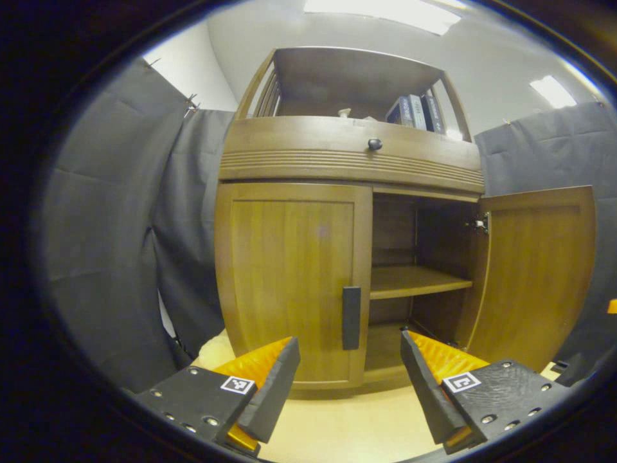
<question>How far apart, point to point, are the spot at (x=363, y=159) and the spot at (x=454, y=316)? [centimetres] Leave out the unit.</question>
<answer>51.3</answer>
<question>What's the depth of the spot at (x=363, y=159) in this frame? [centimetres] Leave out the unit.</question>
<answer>34.9</answer>
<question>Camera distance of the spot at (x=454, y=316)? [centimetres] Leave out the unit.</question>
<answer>41.1</answer>
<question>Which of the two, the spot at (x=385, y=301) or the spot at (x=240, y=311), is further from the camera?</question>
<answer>spot at (x=385, y=301)</answer>
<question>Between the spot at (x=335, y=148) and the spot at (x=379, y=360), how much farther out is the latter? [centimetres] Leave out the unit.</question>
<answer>10.3</answer>
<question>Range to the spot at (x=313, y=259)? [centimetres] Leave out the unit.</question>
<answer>34.6</answer>
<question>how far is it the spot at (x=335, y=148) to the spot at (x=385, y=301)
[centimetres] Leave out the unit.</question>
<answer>64.8</answer>
